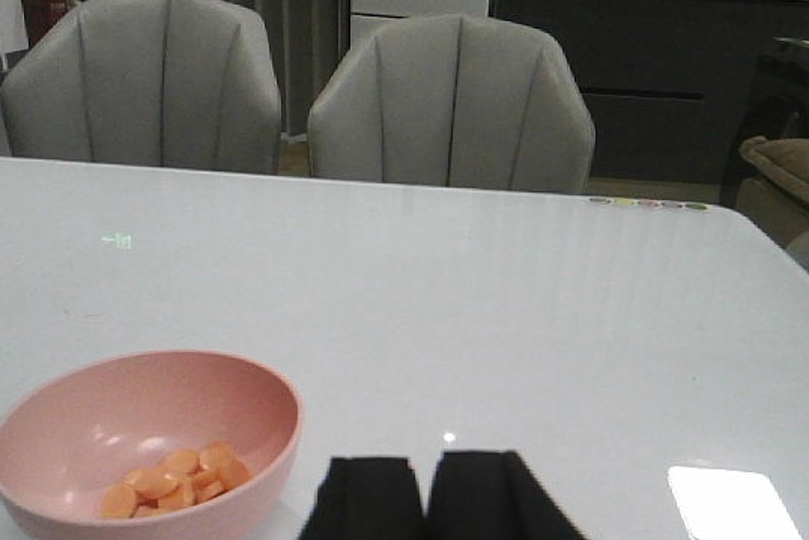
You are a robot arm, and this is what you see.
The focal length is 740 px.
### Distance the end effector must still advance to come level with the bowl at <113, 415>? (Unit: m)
0.231 m more.

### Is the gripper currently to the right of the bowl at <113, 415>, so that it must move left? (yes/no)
Yes.

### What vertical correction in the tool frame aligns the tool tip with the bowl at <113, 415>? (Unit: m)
Move 0.111 m down.

